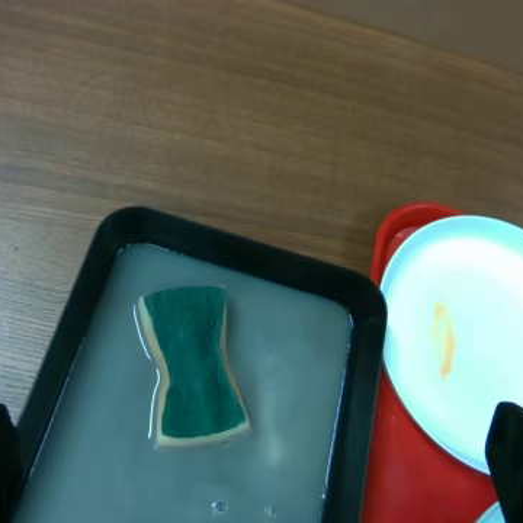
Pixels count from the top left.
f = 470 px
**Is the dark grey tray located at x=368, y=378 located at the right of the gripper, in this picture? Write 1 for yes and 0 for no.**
1

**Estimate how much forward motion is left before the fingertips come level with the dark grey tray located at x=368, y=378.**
approximately 16.0 cm

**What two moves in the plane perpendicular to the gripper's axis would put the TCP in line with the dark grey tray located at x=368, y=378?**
right by 7.1 cm / down by 12.0 cm

